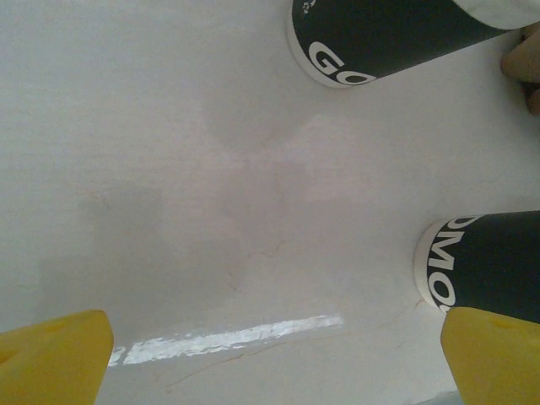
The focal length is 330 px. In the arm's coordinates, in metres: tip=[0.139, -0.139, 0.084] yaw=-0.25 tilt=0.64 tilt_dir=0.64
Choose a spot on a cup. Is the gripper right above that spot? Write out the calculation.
Cup: at (477, 261)
Spot straight below the gripper: (211, 279)
Gap right in the picture ≈ 0.125 m
Gap up in the picture ≈ 0.006 m
Picture right, in the arm's axes = (cos(yaw), sin(yaw)) = (cos(-0.25), sin(-0.25)) = (0.969, -0.247)
Picture up, in the arm's axes = (-sin(yaw), cos(yaw)) = (0.247, 0.969)
Move = gap right × picture right + gap up × picture up = 0.125 × (0.969, -0.247) + 0.006 × (0.247, 0.969) = (0.123, -0.025) m
Goal = tip + move = (0.139, -0.139) + (0.123, -0.025) = (0.262, -0.164) m
Distance to move = √(0.123² + (-0.025)²) = 0.126 m
Lined up (within 0.02 m)? 0.126 ≥ 0.02, so no
